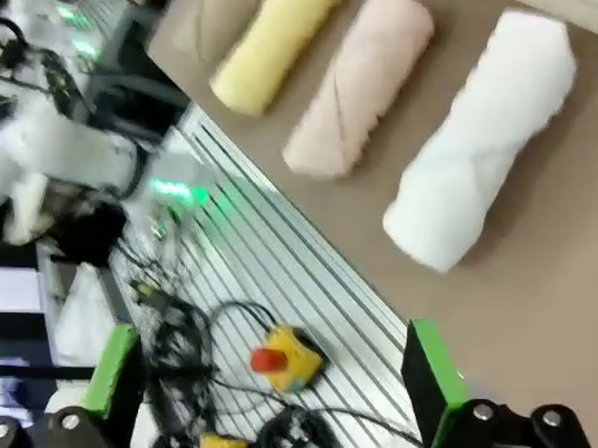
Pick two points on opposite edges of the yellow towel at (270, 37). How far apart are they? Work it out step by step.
True size ≈ 7.1 cm
Edge pixels: (252, 25), (297, 55)
Apparent size = √((297 - 252)² + (55 - 25)²) = 54 px
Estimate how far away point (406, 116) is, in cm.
47.2
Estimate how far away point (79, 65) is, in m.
1.77
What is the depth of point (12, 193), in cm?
74.6
